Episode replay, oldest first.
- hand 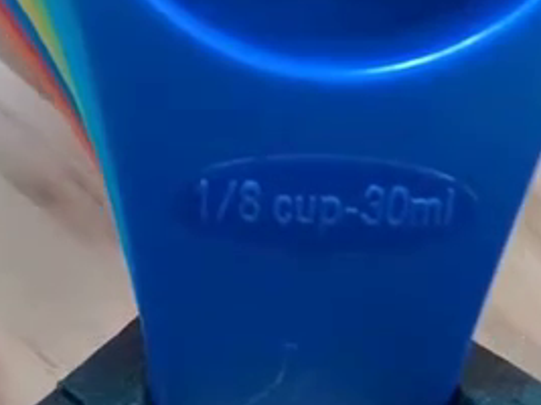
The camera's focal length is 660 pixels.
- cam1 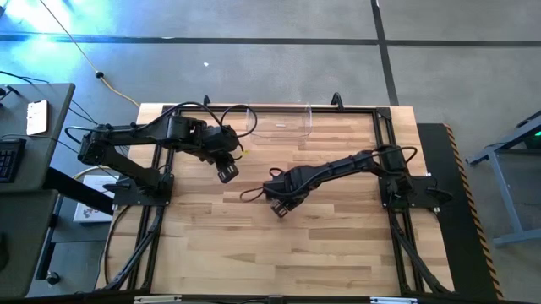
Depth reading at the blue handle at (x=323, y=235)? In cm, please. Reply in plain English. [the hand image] I'd estimate 6.6 cm.
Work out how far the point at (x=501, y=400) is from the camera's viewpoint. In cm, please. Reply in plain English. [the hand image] Estimated at 7.3 cm.
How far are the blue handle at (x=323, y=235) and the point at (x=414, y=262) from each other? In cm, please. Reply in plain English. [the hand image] Best guess: 1.0 cm.
